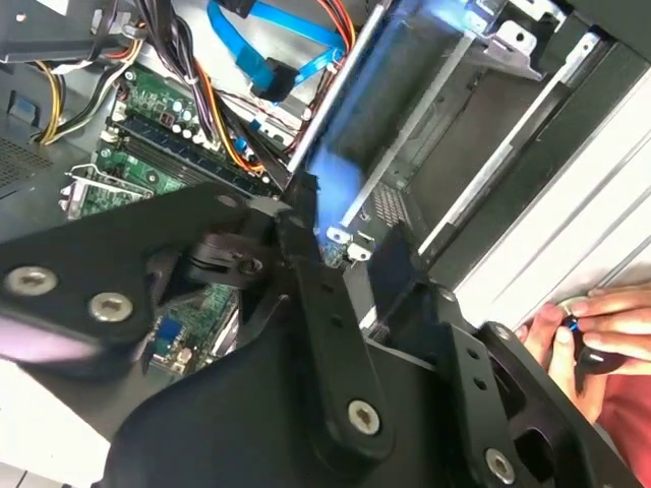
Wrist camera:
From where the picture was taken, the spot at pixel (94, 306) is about six centimetres away.
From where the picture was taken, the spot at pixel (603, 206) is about thirty-six centimetres away.
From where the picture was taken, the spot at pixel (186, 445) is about five centimetres away.
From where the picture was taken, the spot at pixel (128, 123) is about thirty-two centimetres away.
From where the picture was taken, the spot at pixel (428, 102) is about nineteen centimetres away.
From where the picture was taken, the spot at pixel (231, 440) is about six centimetres away.
